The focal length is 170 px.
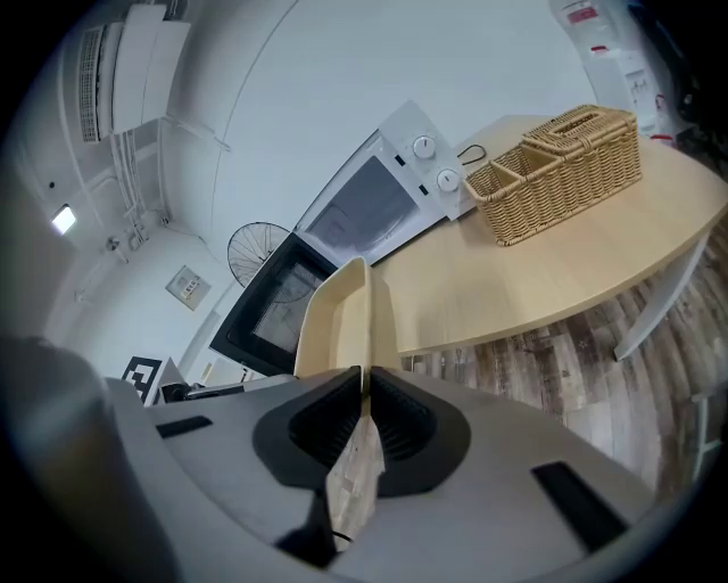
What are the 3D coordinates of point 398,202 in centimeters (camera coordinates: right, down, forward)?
(8.0, -20.8, 39.1)

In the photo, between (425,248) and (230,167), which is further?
(230,167)

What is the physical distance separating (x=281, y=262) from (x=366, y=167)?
0.32m

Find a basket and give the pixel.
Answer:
[556,170]

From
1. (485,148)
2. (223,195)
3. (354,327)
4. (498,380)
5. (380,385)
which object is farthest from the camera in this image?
(223,195)

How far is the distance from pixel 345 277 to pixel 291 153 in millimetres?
1479

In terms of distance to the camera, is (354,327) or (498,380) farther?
(498,380)

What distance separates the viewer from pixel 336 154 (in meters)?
1.04

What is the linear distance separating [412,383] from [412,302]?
0.26 m

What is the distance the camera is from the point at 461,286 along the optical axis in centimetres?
26.5

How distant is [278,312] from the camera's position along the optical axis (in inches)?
15.65

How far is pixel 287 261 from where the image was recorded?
44.5 cm

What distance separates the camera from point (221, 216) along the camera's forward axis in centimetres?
179.0

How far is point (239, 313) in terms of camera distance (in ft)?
1.06

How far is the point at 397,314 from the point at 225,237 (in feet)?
9.20

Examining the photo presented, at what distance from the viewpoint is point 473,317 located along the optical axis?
22.0 centimetres

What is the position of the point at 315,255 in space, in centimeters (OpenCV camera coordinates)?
(-15.1, -9.6, 50.2)

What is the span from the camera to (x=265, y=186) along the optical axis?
1.36 metres
